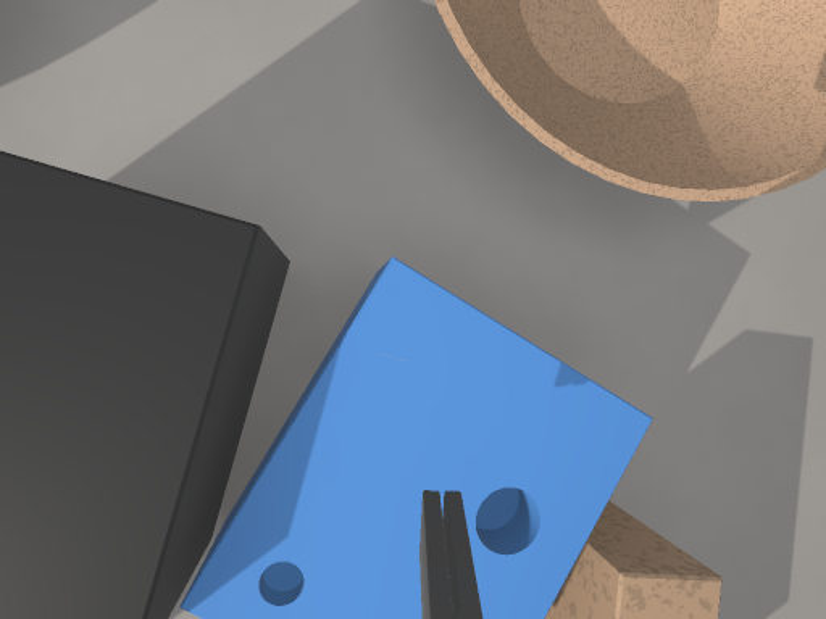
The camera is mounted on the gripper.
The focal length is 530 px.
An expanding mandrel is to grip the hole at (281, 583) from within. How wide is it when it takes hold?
1 centimeter
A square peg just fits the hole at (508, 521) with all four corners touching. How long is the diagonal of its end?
2 centimeters
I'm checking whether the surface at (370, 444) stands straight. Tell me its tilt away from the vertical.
90 deg
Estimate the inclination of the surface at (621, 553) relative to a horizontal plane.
90 deg
